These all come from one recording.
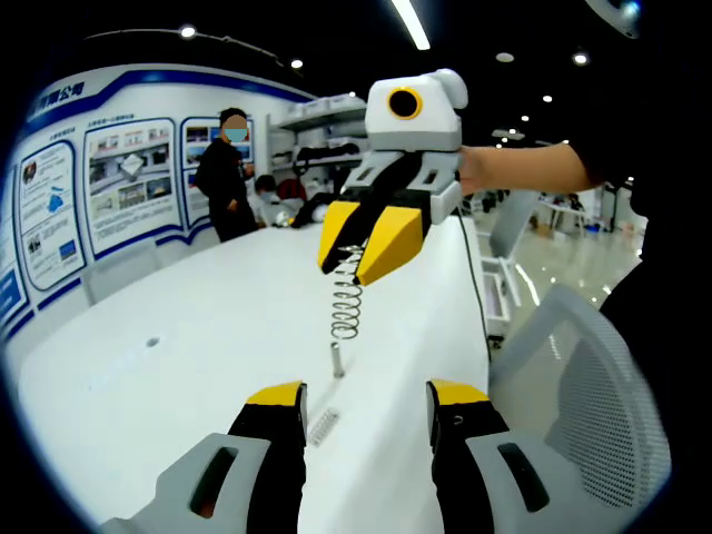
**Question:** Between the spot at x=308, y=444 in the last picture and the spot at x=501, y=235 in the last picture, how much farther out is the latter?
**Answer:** Around 0.904 m

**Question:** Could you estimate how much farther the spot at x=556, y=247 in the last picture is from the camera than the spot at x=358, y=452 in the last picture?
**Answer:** Around 2.924 m

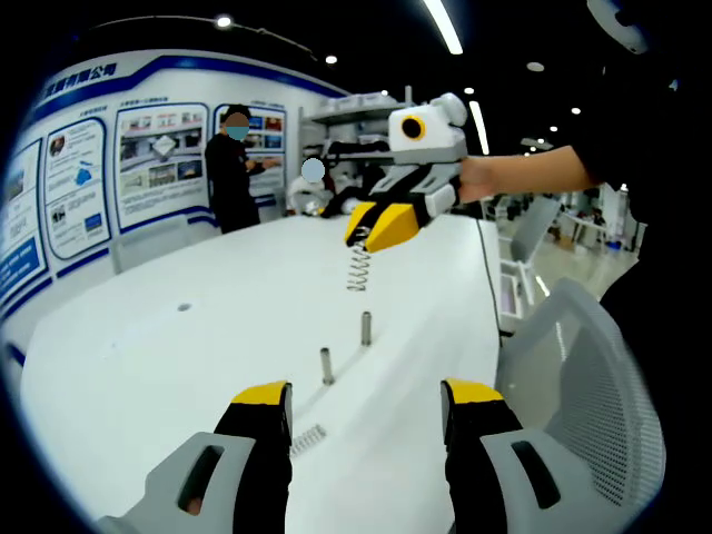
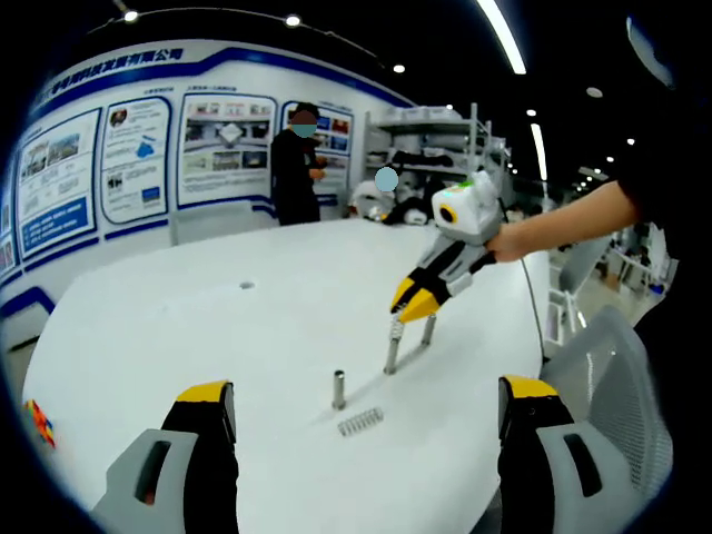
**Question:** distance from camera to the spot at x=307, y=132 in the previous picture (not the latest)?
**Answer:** Around 2.660 m

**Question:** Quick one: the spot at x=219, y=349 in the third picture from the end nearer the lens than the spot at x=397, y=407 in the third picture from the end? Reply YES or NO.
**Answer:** NO

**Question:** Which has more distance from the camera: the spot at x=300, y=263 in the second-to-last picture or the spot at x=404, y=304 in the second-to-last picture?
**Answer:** The spot at x=300, y=263 in the second-to-last picture

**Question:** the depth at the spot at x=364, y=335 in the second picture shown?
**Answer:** Around 0.352 m

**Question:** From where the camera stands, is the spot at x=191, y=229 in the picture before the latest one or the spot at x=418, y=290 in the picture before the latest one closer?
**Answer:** The spot at x=418, y=290 in the picture before the latest one

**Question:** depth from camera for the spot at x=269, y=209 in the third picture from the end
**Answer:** Around 1.428 m

